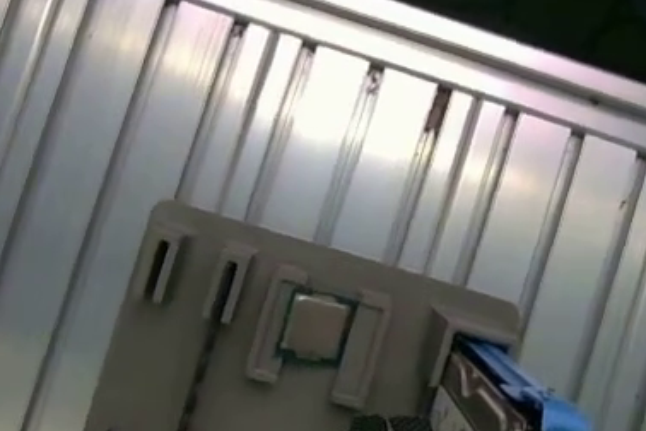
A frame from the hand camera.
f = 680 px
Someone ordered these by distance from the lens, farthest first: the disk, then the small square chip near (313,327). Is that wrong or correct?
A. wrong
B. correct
A
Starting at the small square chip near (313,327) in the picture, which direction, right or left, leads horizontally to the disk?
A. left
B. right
B
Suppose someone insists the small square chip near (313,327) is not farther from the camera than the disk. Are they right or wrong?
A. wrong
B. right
A
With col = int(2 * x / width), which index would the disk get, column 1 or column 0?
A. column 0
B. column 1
B
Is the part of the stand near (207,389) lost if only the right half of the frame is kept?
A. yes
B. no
A
